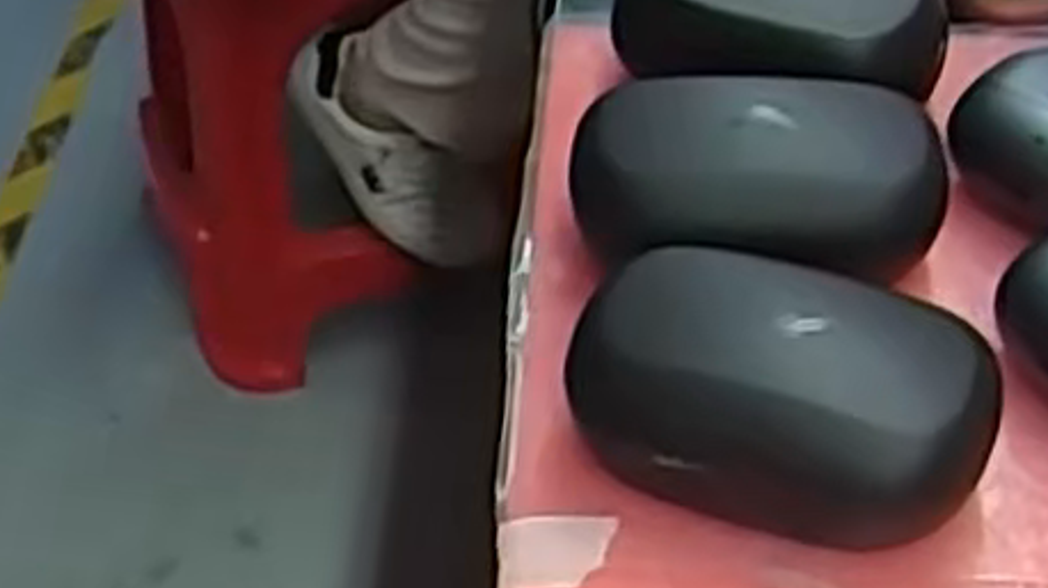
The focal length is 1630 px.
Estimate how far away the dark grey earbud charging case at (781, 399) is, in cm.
33.9
